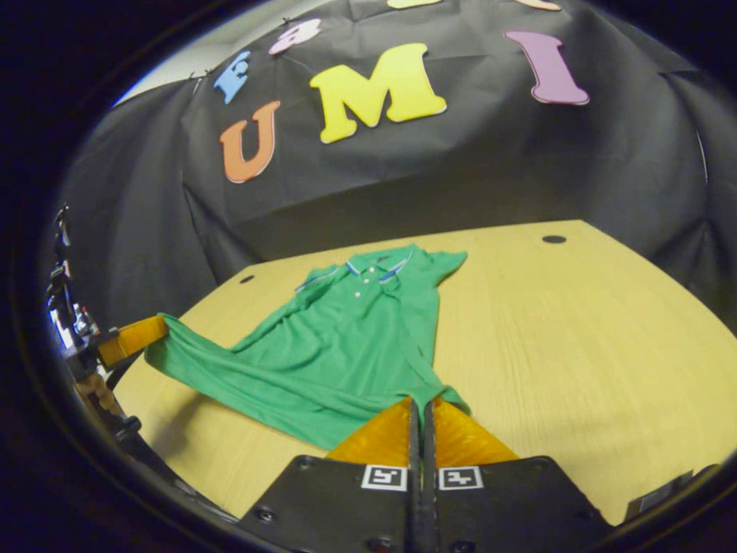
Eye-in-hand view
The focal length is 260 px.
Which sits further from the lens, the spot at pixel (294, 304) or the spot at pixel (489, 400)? The spot at pixel (294, 304), by depth.
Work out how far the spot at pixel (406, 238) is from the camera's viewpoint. Maybe 671 millimeters.
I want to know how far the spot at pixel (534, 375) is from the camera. Maybe 191 millimeters.
